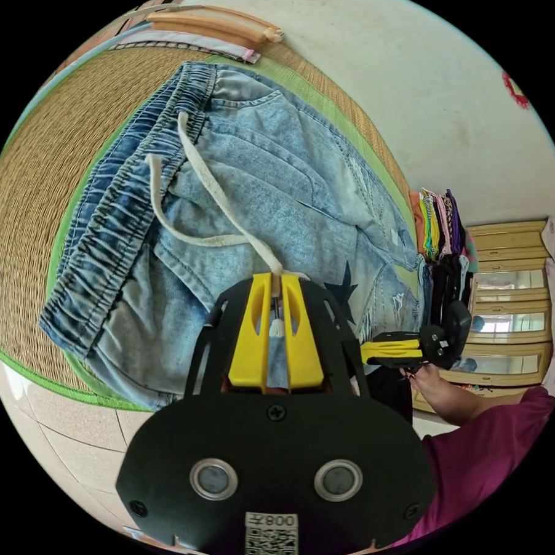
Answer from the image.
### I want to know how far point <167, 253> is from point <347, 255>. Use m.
0.370 m

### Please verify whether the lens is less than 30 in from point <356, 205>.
yes

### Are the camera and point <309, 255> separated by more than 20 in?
no

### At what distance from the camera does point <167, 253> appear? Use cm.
17.1 cm

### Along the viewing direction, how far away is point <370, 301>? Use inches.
19.0 in

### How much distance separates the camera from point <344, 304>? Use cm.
37.5 cm

